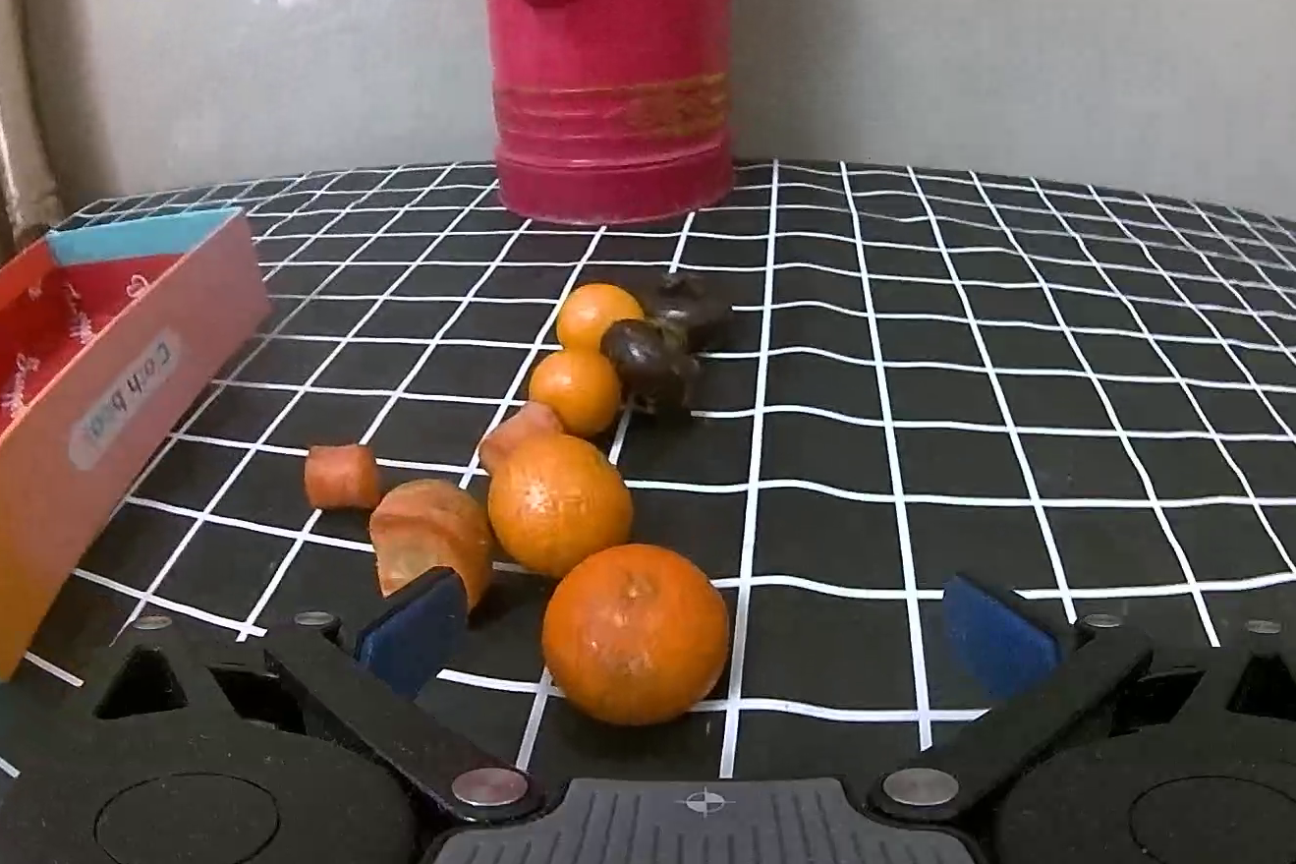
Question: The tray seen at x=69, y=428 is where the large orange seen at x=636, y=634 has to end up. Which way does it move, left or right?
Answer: left

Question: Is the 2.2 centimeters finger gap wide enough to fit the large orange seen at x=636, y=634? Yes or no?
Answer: no

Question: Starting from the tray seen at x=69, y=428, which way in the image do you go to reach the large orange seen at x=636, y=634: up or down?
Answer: down

